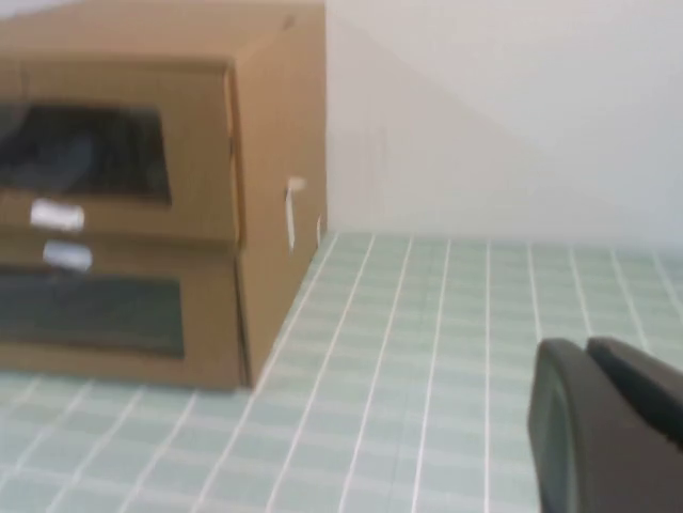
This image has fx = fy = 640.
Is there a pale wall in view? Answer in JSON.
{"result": true}
